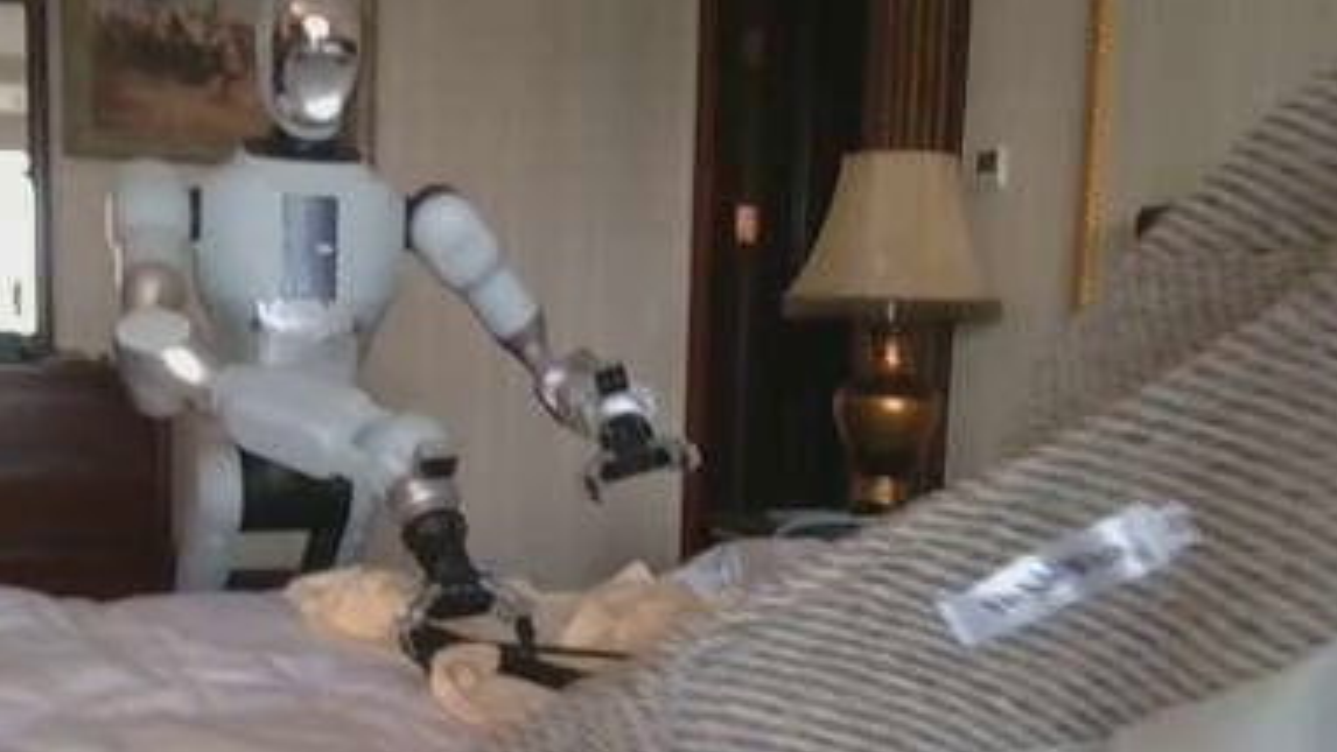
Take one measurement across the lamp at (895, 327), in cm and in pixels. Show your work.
Physical span ≈ 61.9 cm
Edge pixels: (849, 160), (930, 453)
Span in the image = sqrt((930 - 849)^2 + (453 - 160)^2) = 304 px
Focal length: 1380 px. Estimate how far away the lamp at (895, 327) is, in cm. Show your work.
Distance from the camera = focal length * physical span / span in the image = 1380 * 61.9 / 304 = 281.0 cm
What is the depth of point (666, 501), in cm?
416.3
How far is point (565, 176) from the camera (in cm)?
392.5
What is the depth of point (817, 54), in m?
3.92
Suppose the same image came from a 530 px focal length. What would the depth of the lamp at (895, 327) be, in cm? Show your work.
Distance from the camera = focal length * physical span / span in the image = 530 * 61.9 / 304 = 107.9 cm
